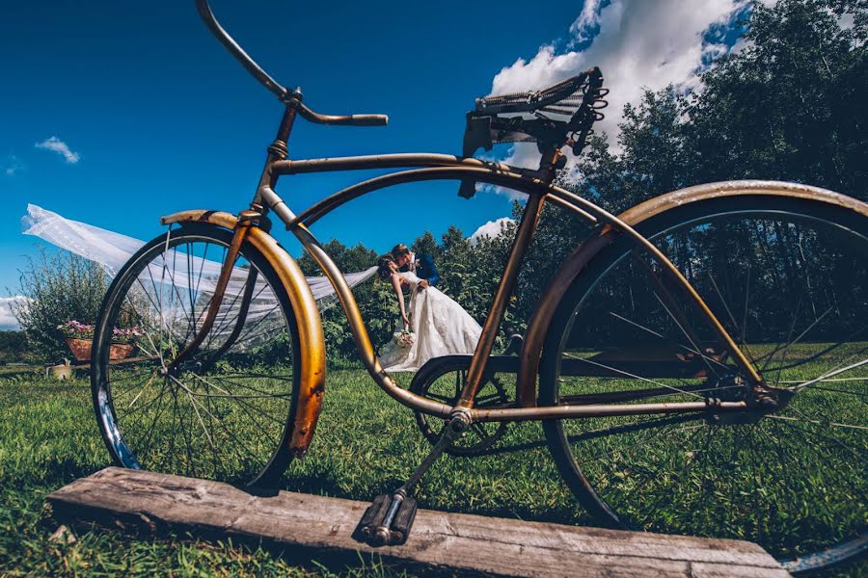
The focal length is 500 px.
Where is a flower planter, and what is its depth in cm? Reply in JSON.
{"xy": [86, 345], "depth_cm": 427.0}
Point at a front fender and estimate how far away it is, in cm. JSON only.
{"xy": [303, 322], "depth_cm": 124.9}
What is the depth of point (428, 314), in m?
4.506
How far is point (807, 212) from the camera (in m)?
1.133
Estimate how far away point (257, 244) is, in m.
1.352
